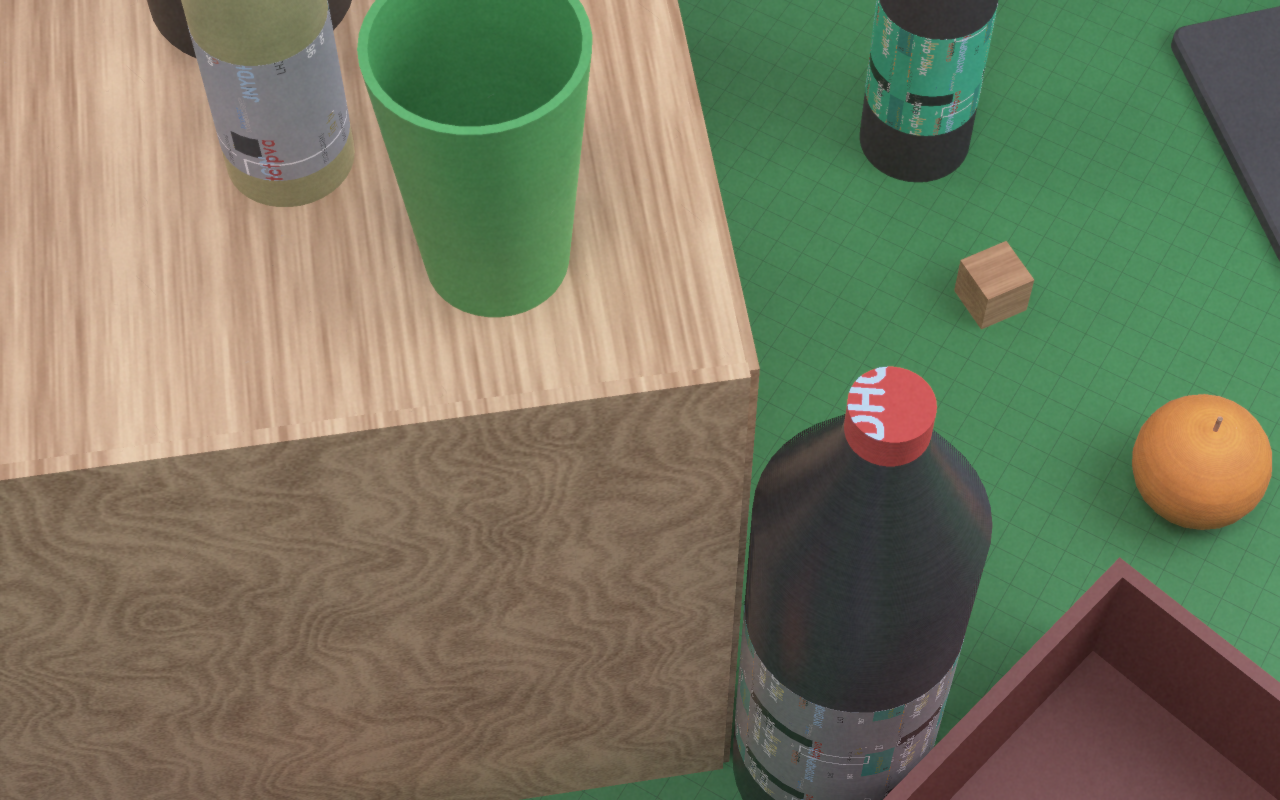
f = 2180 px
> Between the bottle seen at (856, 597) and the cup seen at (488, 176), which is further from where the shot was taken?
The bottle
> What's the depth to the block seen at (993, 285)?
~1102 mm
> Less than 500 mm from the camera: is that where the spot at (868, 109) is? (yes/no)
No
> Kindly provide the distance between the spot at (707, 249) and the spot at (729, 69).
~494 mm
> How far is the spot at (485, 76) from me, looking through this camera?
~698 mm
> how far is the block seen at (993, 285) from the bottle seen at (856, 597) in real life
~369 mm
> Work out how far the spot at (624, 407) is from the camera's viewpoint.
~714 mm
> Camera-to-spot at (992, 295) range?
~1099 mm
